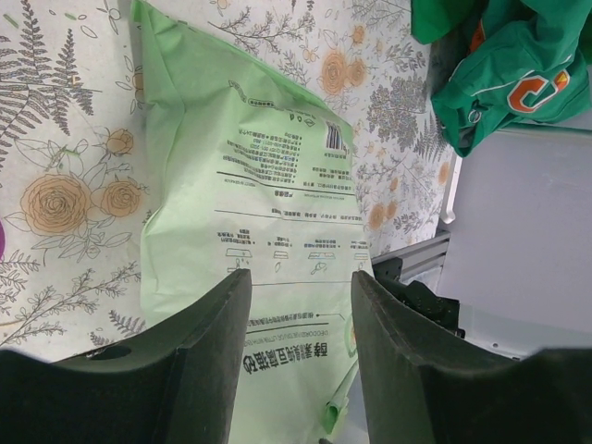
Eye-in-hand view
1. i need the depth for the surface at (231,377)
Use centimeters. Round it. Number only.
12
2. i need the depth for the surface at (184,274)
Use centimeters. Round it. Number only.
23
3. i need the depth for the surface at (277,19)
Use centimeters. Round it. Number only.
34
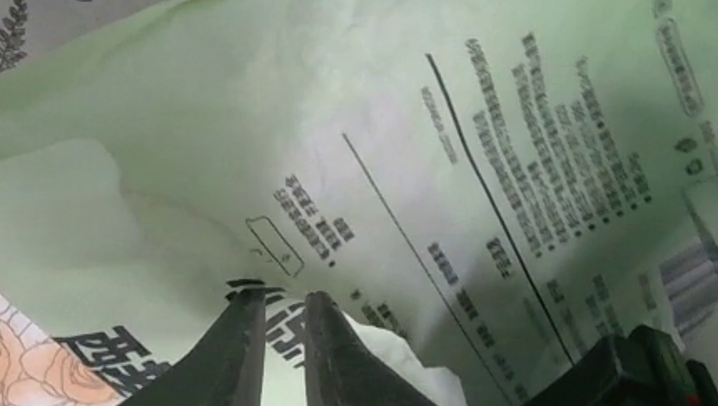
4. i need the depth for the surface at (39,378)
Use centimeters. Round it. Number only.
20
5. i need the depth for the surface at (371,248)
Use centimeters. Round it. Number only.
19
6. i need the depth for the surface at (202,263)
Use centimeters. Round it. Number only.
16
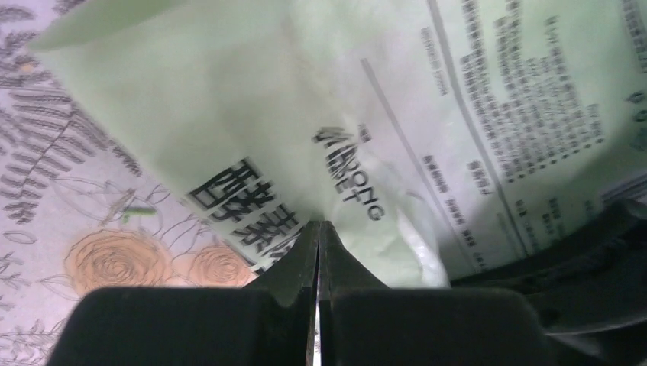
7. i need the depth for the surface at (236,261)
Use centimeters. Round it. Number only.
15
8. i need the depth for the surface at (43,63)
Use centimeters. Round it. Number only.
10
9. i need the depth for the surface at (108,40)
Use centimeters. Round it. Number only.
10
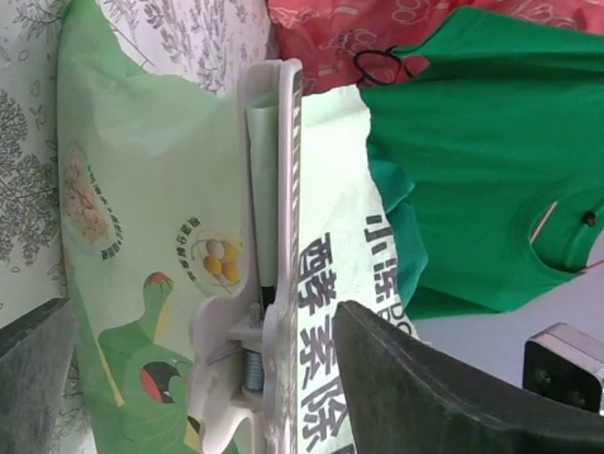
10. i need the depth for the surface at (219,345)
Use centimeters. Round it. Number only.
15
11. i need the depth for the surface at (361,190)
Use centimeters. Round it. Number only.
19
12. i need the depth for the surface at (284,98)
Use centimeters. Round it. Number only.
13
